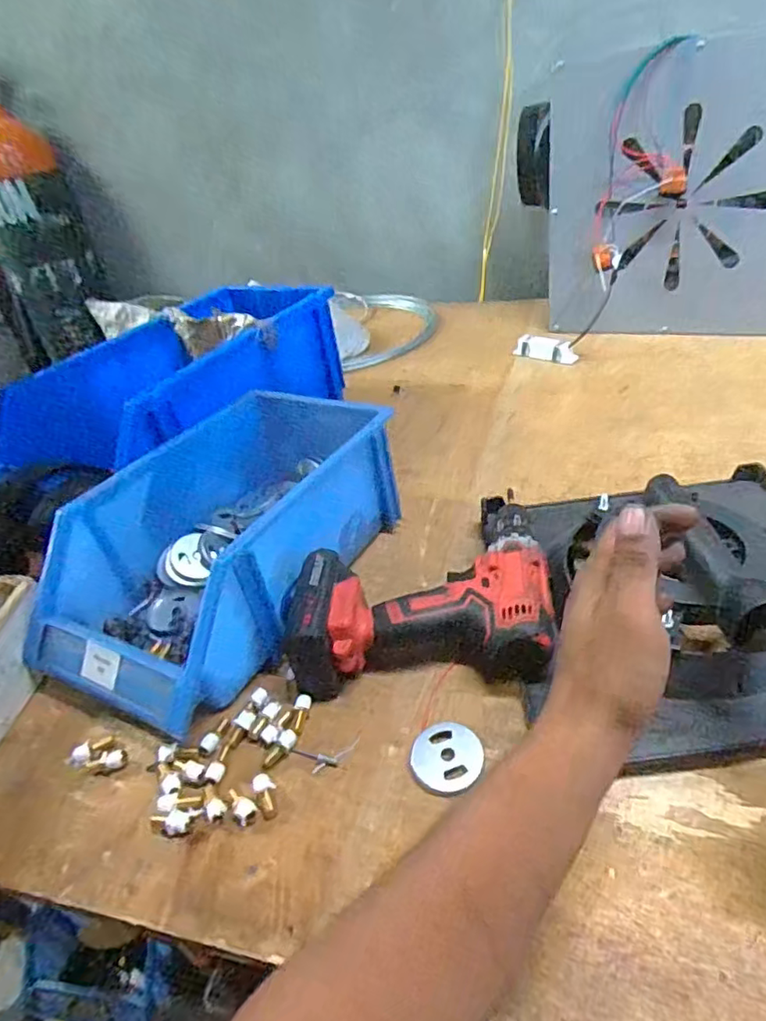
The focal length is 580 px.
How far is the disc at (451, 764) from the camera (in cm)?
40.8
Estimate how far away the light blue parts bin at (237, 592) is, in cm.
53.8
